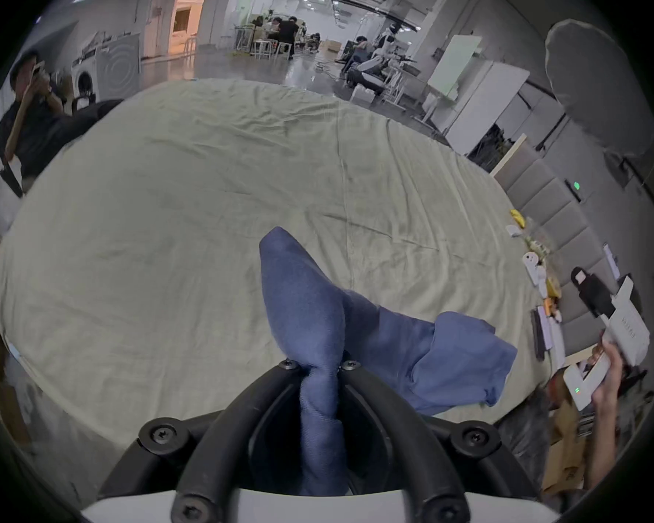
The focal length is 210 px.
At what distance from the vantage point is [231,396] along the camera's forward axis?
0.576 ft

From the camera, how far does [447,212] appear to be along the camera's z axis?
49.4 centimetres

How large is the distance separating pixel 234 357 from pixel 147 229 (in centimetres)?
21.9

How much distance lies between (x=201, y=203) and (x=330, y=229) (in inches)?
8.12

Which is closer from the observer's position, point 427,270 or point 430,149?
point 427,270

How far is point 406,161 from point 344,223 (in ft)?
1.314

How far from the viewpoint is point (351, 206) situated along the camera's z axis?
14.54 inches

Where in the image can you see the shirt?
(304, 306)

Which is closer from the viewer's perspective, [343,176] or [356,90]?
[343,176]

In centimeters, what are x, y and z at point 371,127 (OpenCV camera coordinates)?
(16.0, -47.4, 63.8)

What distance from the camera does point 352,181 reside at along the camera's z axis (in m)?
0.413

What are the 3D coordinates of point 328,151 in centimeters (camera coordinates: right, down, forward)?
(0.4, -25.9, 45.1)

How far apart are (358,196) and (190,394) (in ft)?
1.341

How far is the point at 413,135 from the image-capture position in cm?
76.3

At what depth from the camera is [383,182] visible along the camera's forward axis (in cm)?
45.3

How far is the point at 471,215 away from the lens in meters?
0.552

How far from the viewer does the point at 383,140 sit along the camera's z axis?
60.1 cm

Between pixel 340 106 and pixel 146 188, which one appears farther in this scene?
pixel 340 106
